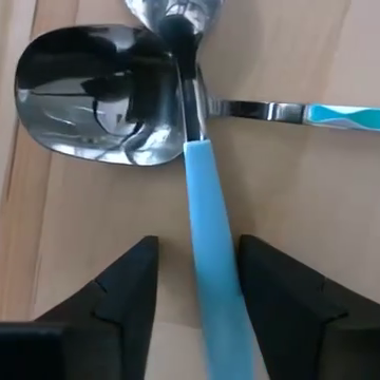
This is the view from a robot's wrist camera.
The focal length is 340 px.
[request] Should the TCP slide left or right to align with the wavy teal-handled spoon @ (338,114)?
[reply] Right.
